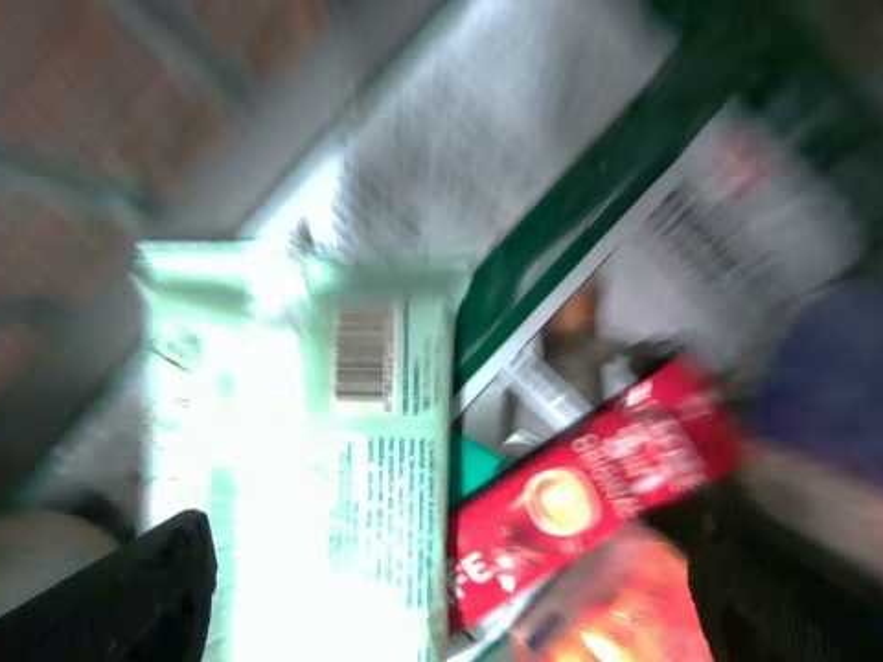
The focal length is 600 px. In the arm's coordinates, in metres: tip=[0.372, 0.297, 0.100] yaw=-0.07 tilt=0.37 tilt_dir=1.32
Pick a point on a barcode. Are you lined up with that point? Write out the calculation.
Barcode: pixel (363, 350)
Going straight down, the gripper lands at: (430, 434)
Error right in the image ≈ -0.019 m
Error up in the image ≈ 0.022 m
Image right, in the arm's axes = (cos(yaw), sin(yaw)) = (cos(-0.07), sin(-0.07)) = (0.998, -0.070)
Image up, in the arm's axes = (-sin(yaw), cos(yaw)) = (0.070, 0.998)
Move = error right * image right + error up * image up = -0.019 * (0.998, -0.070) + 0.022 * (0.070, 0.998) = (-0.017, 0.023) m
Goal = tip + move = (0.372, 0.297) + (-0.017, 0.023) = (0.355, 0.320) m
Distance to move = sqrt((-0.017)^2 + 0.023^2) = 0.029 m
Lined up (within 0.02 m)? 0.029 >= 0.02, so no
